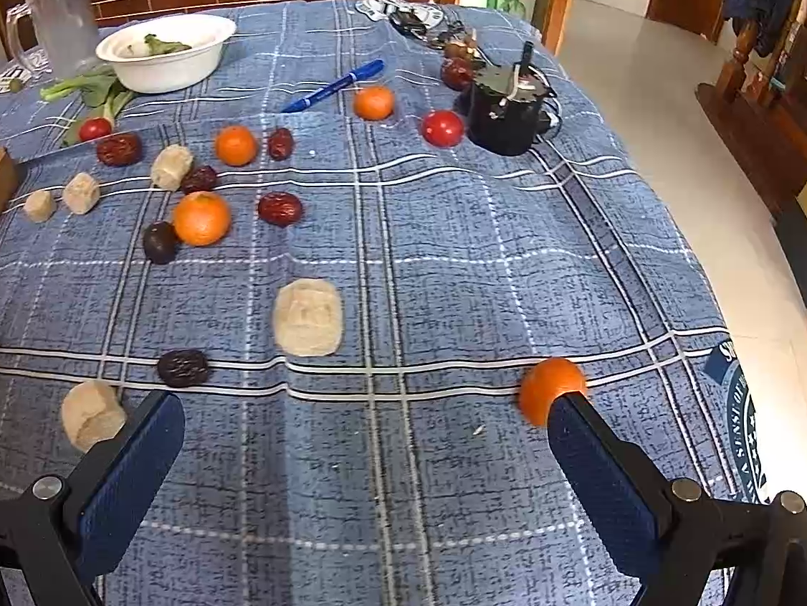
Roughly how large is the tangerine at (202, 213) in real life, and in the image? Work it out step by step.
True span ≈ 3.3 cm
Opposite edges: (202, 191), (202, 245)
Span in the image = 245 − 191 = 54 px
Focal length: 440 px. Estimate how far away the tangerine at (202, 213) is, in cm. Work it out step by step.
Distance = focal length × true span ÷ span in the image = 440 × 3.3 ÷ 54 = 26.9 cm
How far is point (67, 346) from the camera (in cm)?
21.7
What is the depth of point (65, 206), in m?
0.293
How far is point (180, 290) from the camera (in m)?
0.245
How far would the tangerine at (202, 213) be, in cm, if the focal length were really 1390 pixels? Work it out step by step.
Distance = focal length × true span ÷ span in the image = 1390 × 3.3 ÷ 54 = 84.9 cm
